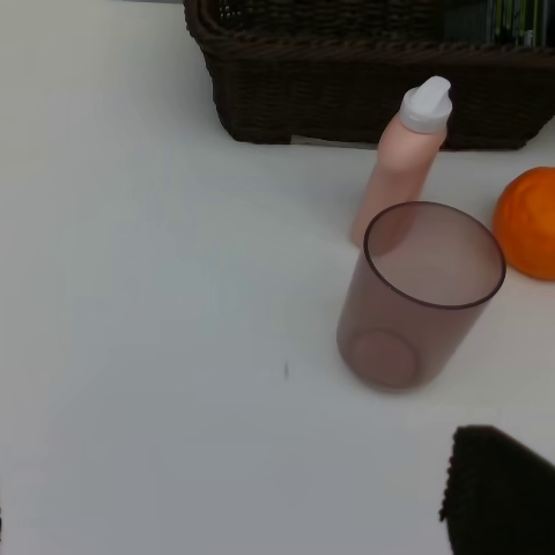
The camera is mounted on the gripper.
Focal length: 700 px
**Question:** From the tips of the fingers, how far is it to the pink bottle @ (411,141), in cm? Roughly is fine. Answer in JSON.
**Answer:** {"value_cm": 32}

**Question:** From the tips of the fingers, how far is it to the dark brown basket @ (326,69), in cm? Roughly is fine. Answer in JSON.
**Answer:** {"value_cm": 38}

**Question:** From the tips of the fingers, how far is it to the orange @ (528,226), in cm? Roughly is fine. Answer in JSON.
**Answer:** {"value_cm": 37}

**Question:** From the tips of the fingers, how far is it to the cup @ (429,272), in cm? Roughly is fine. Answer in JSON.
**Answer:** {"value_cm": 28}

